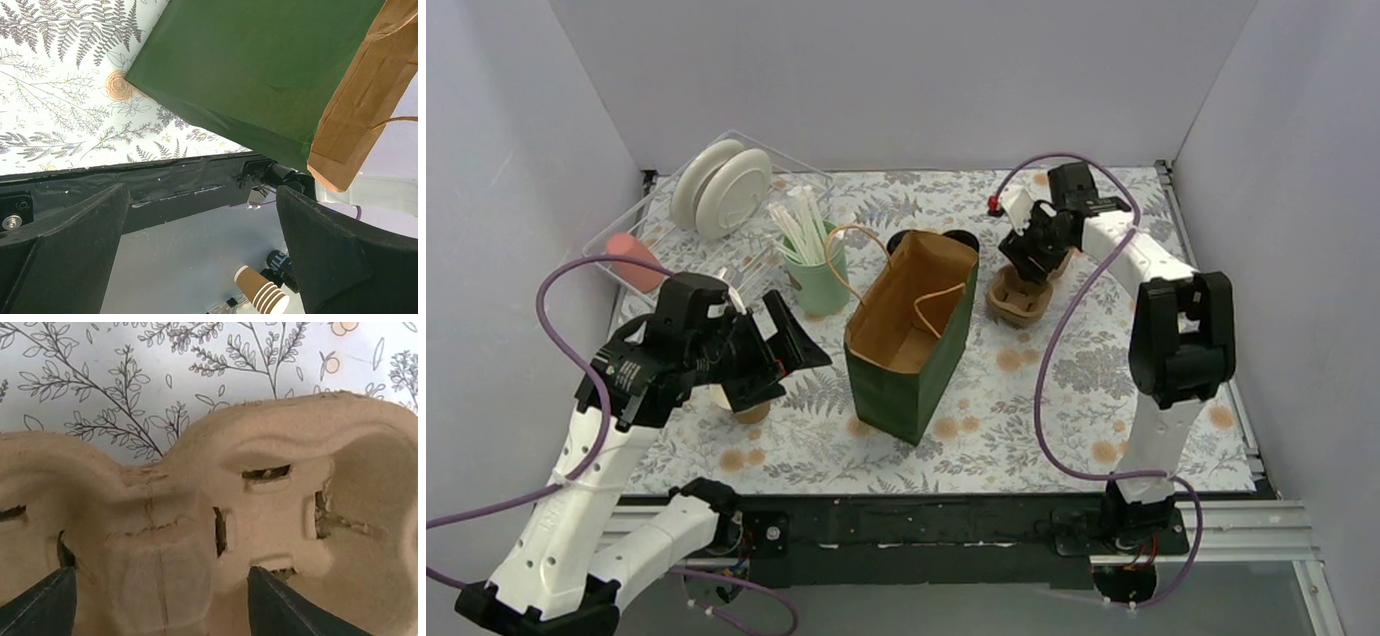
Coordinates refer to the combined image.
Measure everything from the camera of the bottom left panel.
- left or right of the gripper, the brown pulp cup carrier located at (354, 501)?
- Right
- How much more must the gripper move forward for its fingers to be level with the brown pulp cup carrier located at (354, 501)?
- 4.1 centimeters
